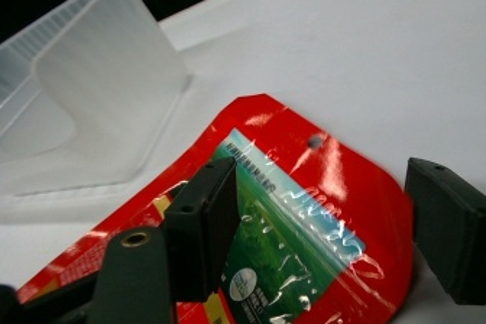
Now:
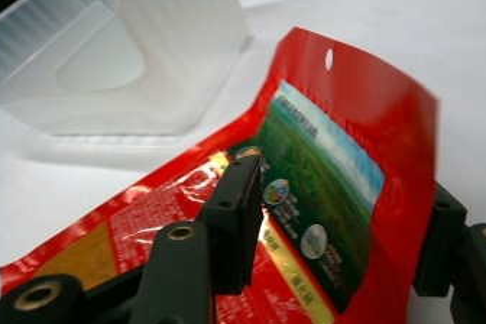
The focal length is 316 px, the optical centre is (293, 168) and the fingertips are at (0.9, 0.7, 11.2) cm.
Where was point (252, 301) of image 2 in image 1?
out of view
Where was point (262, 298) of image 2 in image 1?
out of view
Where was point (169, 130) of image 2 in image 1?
[118, 178]
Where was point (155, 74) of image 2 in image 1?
[89, 131]
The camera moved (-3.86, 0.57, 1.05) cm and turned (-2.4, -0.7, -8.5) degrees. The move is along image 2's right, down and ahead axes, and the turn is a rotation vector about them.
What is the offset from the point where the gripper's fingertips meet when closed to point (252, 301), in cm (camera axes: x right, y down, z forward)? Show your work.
In image 1: out of view, so can't triangulate
Depth by eye ≈ 12.6 cm
Right of the camera = (x − centre x) × depth / focal length = (252 − 293) × 12.6 / 316 = -1.6 cm
Down from the camera = (y − centre y) × depth / focal length = (301 − 168) × 12.6 / 316 = 5.3 cm
From the fingertips = (right, down, depth) − fingertips = (-1.6, 5.3, 12.6) − (0.9, 0.7, 11.2) = (-2.5, 4.6, 1.4) cm
Would closing now pinch that exact spot? no
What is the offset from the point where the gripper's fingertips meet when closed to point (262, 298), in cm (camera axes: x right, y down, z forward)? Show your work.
In image 1: out of view, so can't triangulate
Depth by eye ≈ 12.5 cm
Right of the camera = (x − centre x) × depth / focal length = (262 − 293) × 12.5 / 316 = -1.2 cm
Down from the camera = (y − centre y) × depth / focal length = (298 − 168) × 12.5 / 316 = 5.1 cm
From the fingertips = (right, down, depth) − fingertips = (-1.2, 5.1, 12.5) − (0.9, 0.7, 11.2) = (-2.1, 4.4, 1.3) cm
Would closing now pinch that exact spot? no
